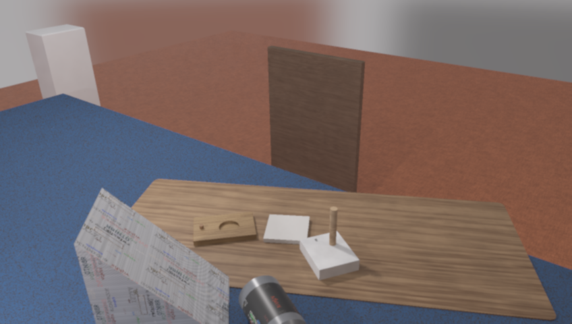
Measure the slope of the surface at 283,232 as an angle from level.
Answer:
roughly 0°
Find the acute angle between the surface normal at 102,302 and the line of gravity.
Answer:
roughly 90°
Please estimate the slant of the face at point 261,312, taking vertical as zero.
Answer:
roughly 51°
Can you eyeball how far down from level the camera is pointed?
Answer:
roughly 27°
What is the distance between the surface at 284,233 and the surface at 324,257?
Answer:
roughly 10 cm
